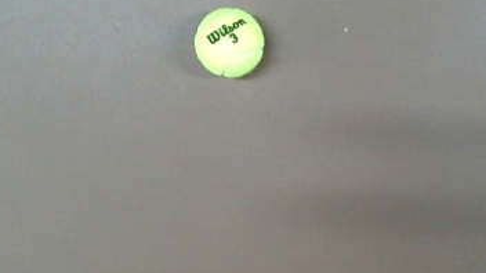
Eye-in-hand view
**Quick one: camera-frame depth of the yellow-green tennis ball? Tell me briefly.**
Somewhere near 51.3 cm.

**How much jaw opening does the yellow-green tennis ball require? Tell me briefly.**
My estimate is 6.7 cm.

